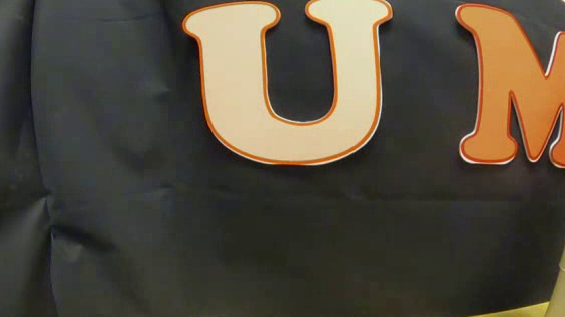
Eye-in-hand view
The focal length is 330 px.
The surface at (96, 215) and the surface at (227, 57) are 363 mm apart.
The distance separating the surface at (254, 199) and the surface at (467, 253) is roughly 427 mm.
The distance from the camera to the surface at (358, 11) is 453 mm.
